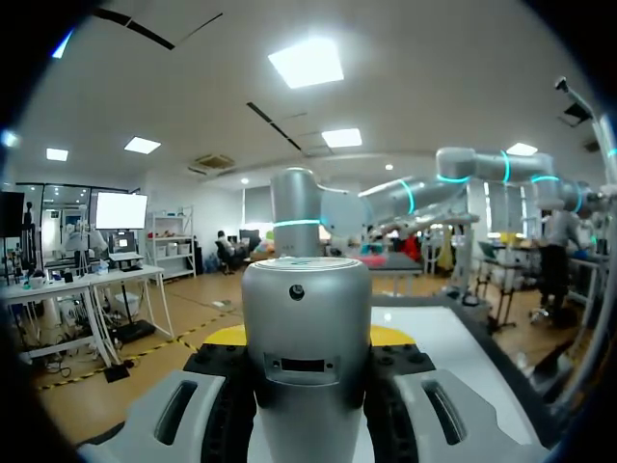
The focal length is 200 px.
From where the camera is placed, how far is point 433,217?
143.2 cm

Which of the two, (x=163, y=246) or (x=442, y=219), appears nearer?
(x=442, y=219)

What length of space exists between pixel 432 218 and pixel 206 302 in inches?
122.18

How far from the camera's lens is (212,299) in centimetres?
287.9

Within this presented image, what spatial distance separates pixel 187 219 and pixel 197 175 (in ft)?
3.83

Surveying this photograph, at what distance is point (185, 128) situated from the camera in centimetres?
227.5

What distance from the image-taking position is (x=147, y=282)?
334.1cm

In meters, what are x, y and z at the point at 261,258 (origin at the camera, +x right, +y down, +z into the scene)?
(-0.587, 0.236, 2.282)

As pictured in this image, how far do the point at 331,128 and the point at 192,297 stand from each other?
3.51 m

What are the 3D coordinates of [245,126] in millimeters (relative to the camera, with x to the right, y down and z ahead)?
(-1005, -1657, 2593)

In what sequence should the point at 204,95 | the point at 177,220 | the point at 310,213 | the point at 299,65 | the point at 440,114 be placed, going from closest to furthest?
the point at 310,213 < the point at 299,65 < the point at 204,95 < the point at 440,114 < the point at 177,220

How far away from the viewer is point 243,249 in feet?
17.94

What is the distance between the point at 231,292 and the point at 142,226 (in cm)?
210.6

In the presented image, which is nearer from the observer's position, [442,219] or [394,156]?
[442,219]

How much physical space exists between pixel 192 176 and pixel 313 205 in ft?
17.51

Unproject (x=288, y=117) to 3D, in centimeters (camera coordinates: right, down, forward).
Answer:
(-33.6, -167.5, 245.6)

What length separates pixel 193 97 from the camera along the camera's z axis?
1.65m

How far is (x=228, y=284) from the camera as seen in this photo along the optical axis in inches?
153.85

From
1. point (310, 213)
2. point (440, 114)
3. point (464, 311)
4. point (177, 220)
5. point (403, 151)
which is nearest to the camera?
point (310, 213)

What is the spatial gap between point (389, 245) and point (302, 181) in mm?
4489

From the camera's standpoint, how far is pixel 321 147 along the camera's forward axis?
359.3 centimetres

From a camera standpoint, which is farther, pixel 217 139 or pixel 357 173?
pixel 357 173

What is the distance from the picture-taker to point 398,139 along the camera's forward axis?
3043 millimetres
